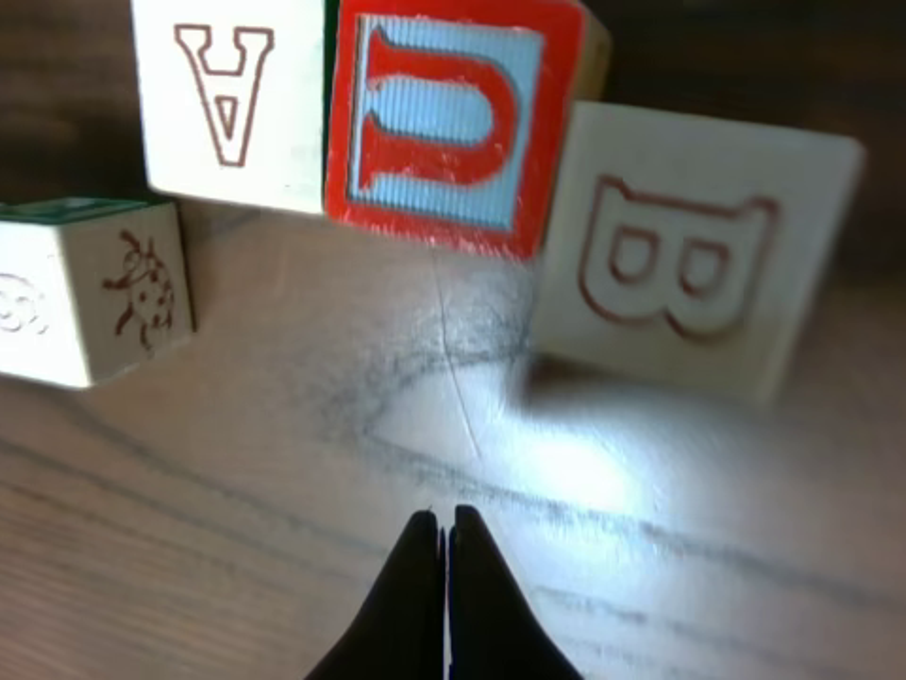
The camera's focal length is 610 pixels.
- How much jaw opening does the block @ (703, 201) require?
- Approximately 0.029 meters.
- depth of the block @ (703, 201)
- Approximately 0.066 meters.
